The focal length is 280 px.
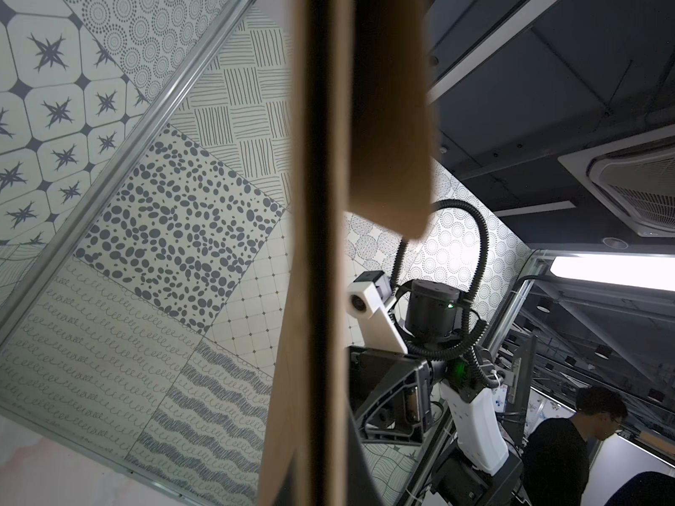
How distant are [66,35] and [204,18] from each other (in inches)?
12.17

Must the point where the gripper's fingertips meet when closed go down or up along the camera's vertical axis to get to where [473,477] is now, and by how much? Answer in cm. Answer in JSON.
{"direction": "down", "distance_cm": 27.9}

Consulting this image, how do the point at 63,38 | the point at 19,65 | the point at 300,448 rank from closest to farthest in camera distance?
the point at 300,448, the point at 19,65, the point at 63,38

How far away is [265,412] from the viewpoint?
69.6 cm

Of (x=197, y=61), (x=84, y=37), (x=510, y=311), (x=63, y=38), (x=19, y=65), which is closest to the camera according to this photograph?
(x=19, y=65)

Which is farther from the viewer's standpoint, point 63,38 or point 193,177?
point 193,177

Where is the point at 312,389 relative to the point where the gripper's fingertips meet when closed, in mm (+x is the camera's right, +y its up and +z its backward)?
(-4, 14, 19)

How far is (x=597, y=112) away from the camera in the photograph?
243.9 cm

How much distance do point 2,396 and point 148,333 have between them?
0.276 meters

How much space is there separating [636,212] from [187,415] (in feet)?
9.684

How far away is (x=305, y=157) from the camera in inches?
2.73

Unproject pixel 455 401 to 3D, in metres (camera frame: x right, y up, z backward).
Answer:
(0.157, -0.186, -0.392)

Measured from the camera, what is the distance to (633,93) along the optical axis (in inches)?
85.72

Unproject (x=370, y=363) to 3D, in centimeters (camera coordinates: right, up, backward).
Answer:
(3.4, -11.1, -30.9)

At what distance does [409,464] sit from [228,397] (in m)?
0.526

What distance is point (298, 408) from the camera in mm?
79

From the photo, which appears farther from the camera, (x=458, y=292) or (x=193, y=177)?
(x=193, y=177)

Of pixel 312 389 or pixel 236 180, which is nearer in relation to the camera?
pixel 312 389

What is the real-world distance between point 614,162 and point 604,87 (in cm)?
86.6

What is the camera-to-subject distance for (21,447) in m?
0.475

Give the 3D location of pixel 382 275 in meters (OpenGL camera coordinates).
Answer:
(0.047, -0.022, -0.301)

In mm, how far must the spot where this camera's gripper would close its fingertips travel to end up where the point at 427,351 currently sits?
273

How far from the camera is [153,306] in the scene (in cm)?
62.9

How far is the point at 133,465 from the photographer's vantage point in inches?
24.54

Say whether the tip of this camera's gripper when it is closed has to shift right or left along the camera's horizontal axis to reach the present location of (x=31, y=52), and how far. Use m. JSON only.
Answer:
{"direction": "left", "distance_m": 0.369}

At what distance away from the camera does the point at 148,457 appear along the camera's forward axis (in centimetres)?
63.8

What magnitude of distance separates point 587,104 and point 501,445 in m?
3.068
